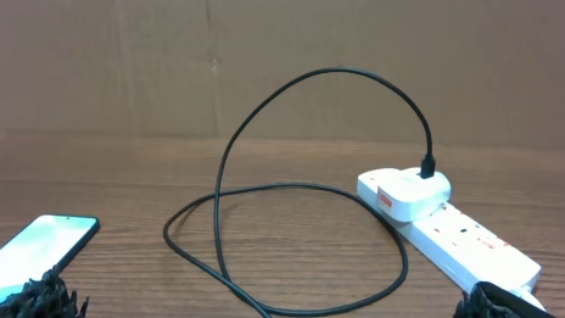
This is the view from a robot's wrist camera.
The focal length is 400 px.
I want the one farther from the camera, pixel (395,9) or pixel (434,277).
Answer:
Pixel (395,9).
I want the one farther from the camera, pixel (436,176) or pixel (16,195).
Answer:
Pixel (16,195).
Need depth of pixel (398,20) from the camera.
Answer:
21.6 inches.
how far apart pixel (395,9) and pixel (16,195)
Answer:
21.9 inches.
